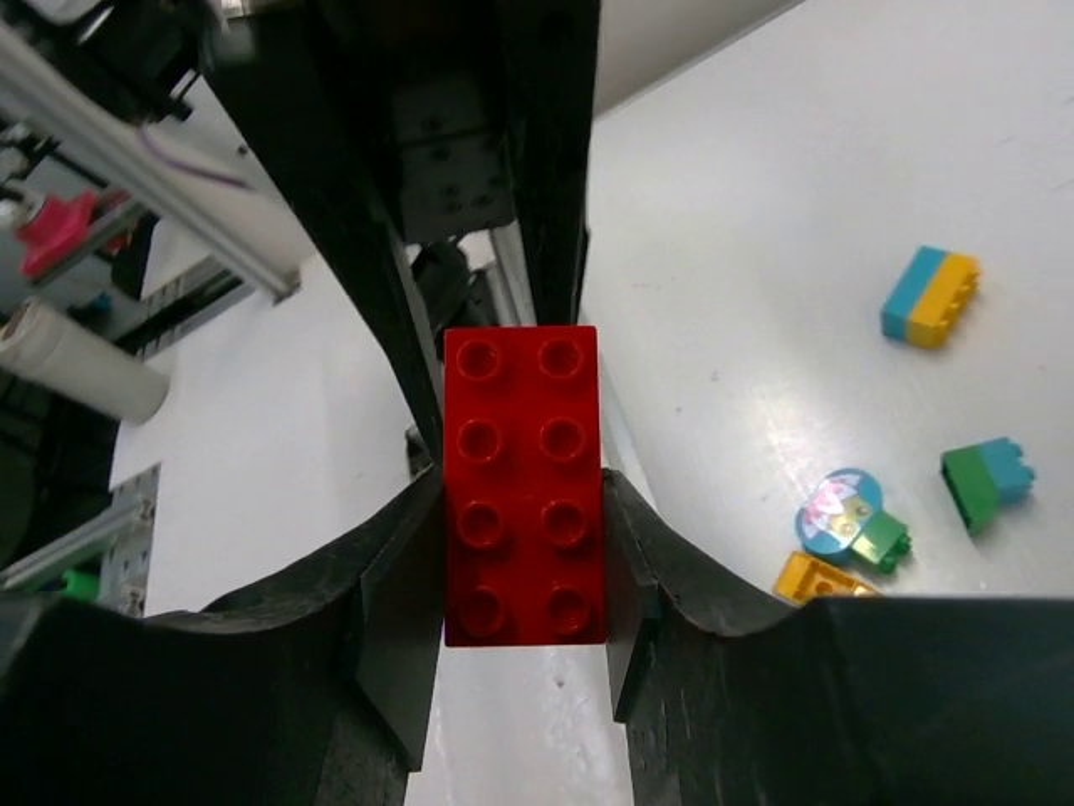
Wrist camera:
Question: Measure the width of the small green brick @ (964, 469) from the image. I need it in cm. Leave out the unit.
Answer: 2.3

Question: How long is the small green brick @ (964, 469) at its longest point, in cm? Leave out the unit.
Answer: 4.8

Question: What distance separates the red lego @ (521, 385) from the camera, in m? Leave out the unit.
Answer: 0.138

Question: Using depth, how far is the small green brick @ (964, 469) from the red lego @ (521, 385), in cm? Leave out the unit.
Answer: 37.8

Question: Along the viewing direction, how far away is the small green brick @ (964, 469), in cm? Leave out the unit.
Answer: 40.6

